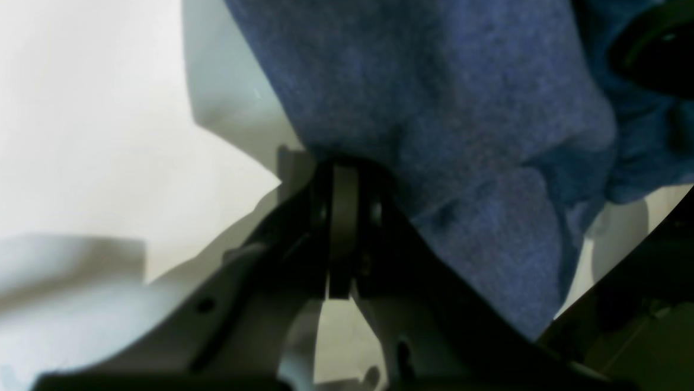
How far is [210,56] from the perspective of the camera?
0.093 metres

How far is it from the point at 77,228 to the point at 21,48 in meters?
0.045

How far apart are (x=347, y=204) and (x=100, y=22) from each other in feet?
0.262

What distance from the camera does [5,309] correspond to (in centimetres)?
8.0

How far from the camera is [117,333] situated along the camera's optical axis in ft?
0.307

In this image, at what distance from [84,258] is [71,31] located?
0.059 meters

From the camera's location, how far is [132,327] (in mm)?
95

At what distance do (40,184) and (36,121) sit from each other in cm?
1.6

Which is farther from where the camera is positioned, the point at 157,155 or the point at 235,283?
the point at 157,155

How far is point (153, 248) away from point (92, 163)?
2.8 cm

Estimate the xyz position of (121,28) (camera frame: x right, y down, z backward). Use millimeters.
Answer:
(-58, -43, -83)

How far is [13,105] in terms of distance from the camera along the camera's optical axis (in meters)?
0.075

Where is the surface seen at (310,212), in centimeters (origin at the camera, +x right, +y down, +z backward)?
(-1.1, 0.5, -9.4)

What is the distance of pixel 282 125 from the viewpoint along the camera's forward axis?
107 millimetres

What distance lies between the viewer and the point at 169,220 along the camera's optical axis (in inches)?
3.75

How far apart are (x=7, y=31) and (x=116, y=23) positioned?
0.89 inches

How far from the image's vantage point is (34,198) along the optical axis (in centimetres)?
8.0

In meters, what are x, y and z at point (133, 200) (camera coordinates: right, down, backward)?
(-0.060, 0.002, -0.090)

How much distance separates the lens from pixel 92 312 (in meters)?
0.090

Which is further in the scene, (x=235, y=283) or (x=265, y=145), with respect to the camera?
(x=265, y=145)
